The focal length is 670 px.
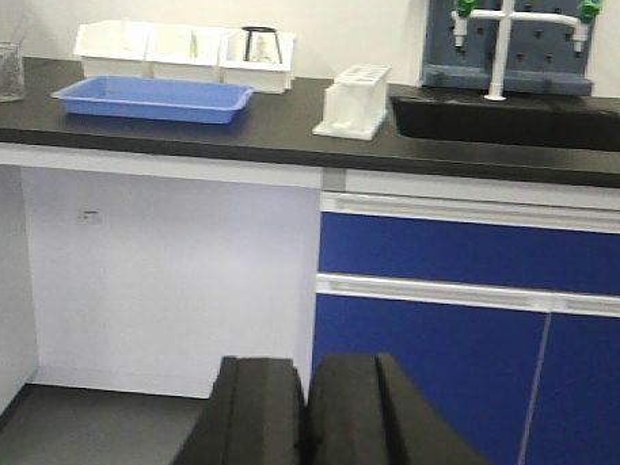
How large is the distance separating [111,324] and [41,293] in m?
0.18

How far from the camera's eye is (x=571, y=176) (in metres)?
1.01

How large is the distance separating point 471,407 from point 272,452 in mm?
1173

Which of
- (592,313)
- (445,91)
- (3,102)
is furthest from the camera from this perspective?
(445,91)

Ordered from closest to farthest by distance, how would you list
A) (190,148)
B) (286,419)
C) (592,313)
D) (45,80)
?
(286,419) < (190,148) < (592,313) < (45,80)

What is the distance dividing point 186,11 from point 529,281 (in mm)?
1089

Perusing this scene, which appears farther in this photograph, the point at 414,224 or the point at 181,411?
the point at 181,411

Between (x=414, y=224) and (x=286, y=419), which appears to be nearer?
(x=286, y=419)

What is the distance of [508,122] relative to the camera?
1505 mm

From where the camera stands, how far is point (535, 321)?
1123 mm

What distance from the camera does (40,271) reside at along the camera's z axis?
5.076ft

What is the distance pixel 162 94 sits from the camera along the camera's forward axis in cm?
135.2

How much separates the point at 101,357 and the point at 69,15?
864 millimetres

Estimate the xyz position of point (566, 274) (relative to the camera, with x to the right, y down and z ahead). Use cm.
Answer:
(41.4, 6.8, 109.1)

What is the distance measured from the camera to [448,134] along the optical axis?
1.52 metres

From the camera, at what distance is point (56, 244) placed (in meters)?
1.52

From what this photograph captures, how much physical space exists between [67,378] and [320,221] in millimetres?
908

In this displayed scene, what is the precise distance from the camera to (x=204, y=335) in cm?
157.6

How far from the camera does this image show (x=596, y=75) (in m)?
1.68

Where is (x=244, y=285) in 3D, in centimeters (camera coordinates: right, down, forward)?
(-14.8, 12.2, 152.6)

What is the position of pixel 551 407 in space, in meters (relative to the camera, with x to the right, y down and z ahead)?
(0.417, 0.303, 1.173)

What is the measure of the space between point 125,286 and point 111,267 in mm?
54
